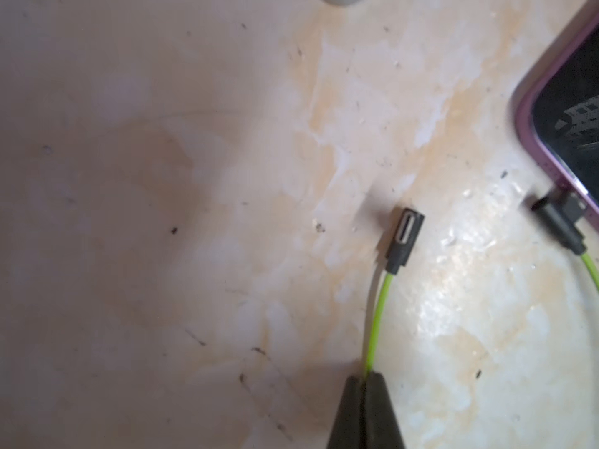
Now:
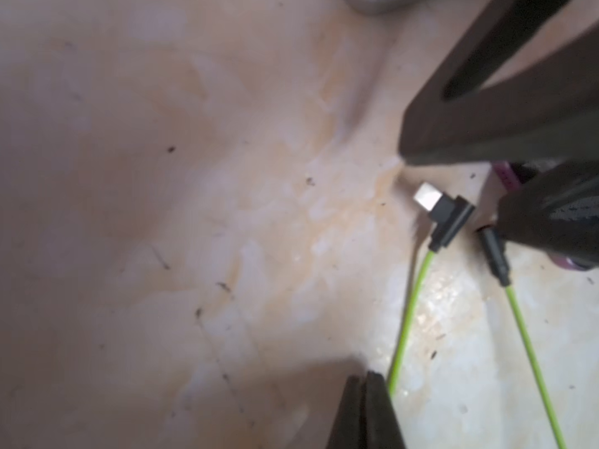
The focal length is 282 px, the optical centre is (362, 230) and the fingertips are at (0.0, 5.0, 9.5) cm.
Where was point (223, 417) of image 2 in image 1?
out of view
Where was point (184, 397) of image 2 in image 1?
out of view
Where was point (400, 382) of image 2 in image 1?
[446, 405]
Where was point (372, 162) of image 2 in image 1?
[384, 189]
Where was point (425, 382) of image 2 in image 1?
[473, 400]
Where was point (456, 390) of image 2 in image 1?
[506, 402]
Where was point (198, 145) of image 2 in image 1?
[197, 218]
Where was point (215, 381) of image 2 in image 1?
[272, 432]
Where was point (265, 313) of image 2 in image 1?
[302, 367]
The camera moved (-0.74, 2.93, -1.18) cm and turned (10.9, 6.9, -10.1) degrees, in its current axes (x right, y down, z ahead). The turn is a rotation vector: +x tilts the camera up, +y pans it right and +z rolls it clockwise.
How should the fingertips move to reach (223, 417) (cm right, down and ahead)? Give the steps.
In image 1: out of view, so can't triangulate
Depth ≈ 9.1 cm
Right of the camera ≈ -4.5 cm
Down from the camera ≈ 5.6 cm
From the fingertips = (right, down, depth) - fingertips = (-4.5, 5.6, 9.1) - (0.0, 5.0, 9.5) = (-4.5, 0.6, -0.4) cm
Would the fingertips close on that exact spot? maybe
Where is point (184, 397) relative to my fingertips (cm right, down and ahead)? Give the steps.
In image 1: out of view, so can't triangulate
Depth ≈ 8.9 cm
Right of the camera ≈ -5.6 cm
Down from the camera ≈ 4.9 cm
From the fingertips = (right, down, depth) - fingertips = (-5.6, 4.9, 8.9) - (0.0, 5.0, 9.5) = (-5.6, -0.1, -0.6) cm
Would the fingertips close on that exact spot? no
